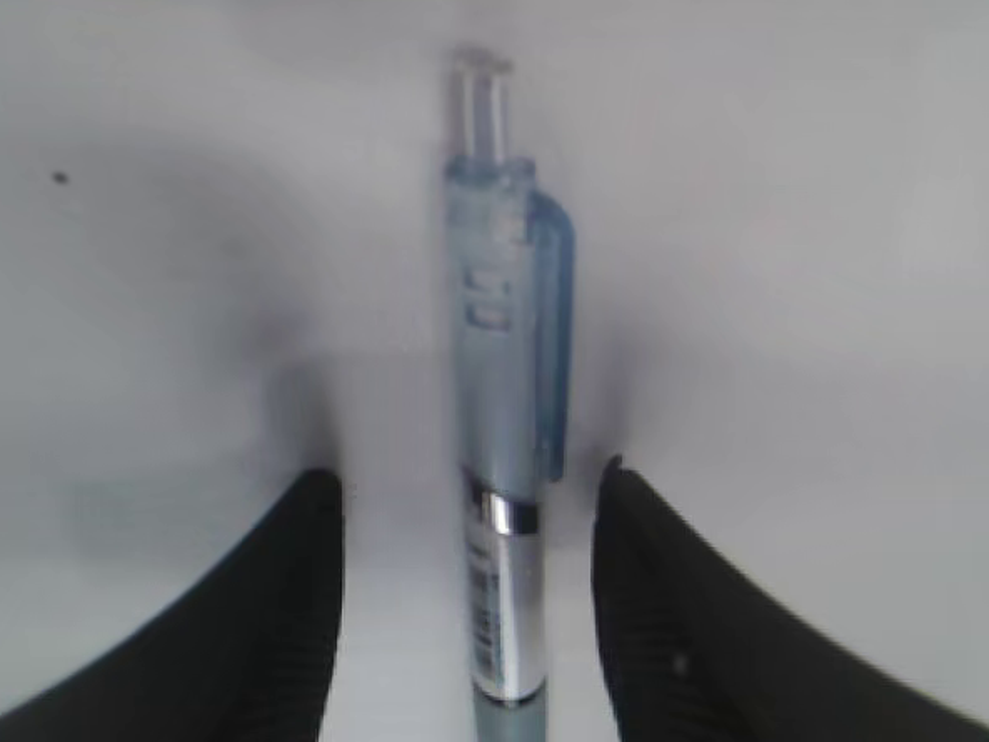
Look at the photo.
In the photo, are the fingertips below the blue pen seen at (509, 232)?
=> yes
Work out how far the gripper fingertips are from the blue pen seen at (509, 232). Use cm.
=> 5.0
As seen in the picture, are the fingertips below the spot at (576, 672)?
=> no
